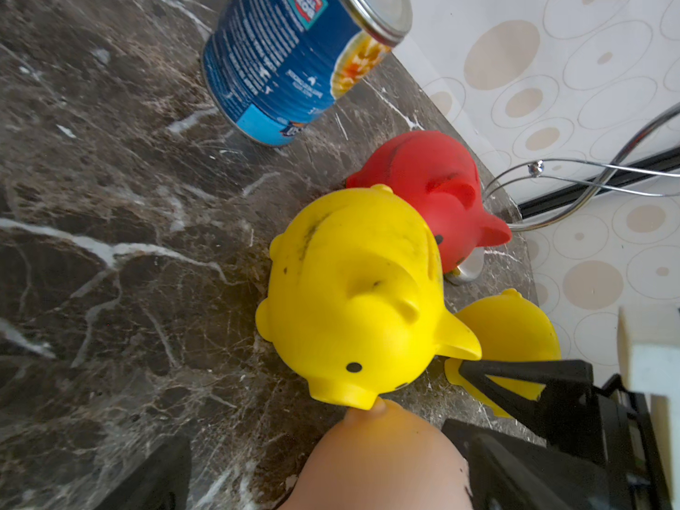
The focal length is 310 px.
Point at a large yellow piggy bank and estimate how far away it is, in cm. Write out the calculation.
Position in the image: (357, 322)
Endpoints: (309, 204), (394, 389)
Size in pixels = sqrt((394 - 309)^2 + (389 - 204)^2) = 204 px
Actual size ≈ 9.8 cm
Distance = focal length * actual size / size in pixels = 310 * 9.8 / 204 = 14.9 cm
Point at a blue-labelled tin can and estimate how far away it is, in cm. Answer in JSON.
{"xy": [286, 54], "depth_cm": 17.1}
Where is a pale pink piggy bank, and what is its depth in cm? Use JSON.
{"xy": [379, 498], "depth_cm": 13.9}
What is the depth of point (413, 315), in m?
0.134
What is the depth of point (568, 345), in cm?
70.4
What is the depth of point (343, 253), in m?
0.142
